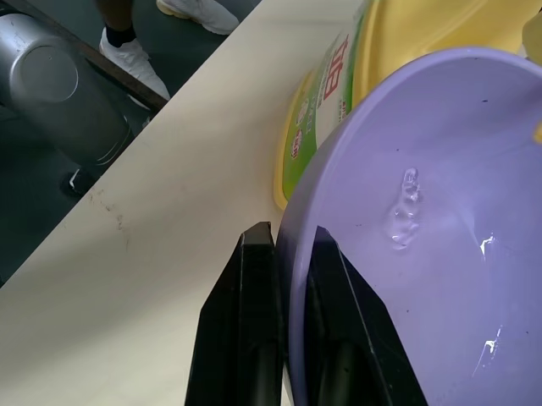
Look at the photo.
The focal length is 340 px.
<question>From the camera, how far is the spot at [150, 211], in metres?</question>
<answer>0.263 metres</answer>
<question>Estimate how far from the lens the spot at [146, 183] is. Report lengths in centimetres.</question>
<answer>26.6 centimetres</answer>
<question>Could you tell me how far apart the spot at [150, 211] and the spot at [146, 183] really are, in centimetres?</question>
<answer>2.3 centimetres</answer>
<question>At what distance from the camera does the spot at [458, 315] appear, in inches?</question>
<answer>5.5 inches</answer>
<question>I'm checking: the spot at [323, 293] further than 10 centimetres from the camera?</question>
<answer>no</answer>
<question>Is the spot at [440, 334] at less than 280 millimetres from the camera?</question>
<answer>yes</answer>
